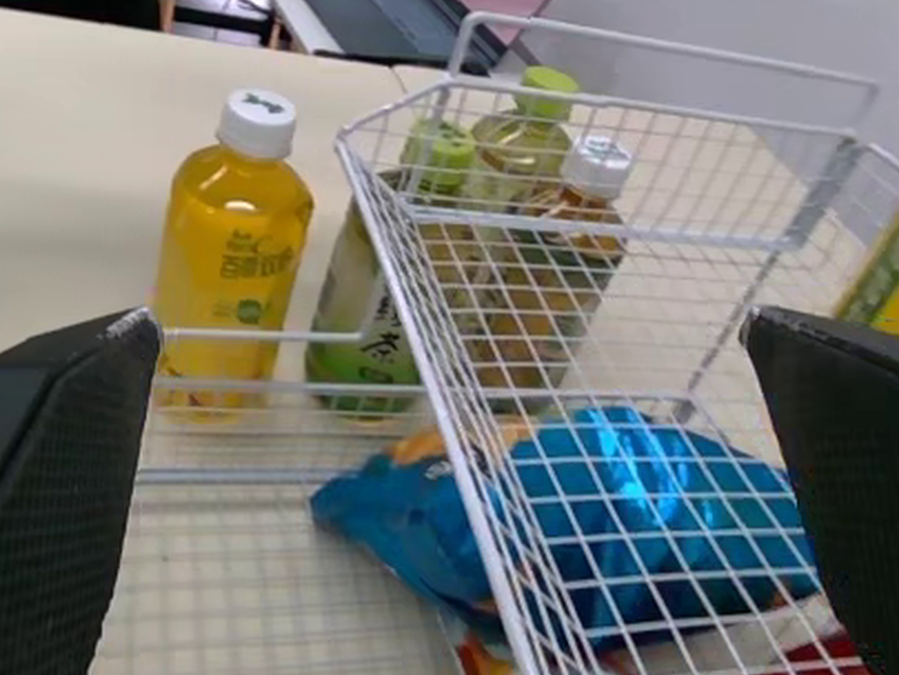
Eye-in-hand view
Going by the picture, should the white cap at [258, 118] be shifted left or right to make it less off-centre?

right

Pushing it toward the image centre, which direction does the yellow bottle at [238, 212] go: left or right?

right

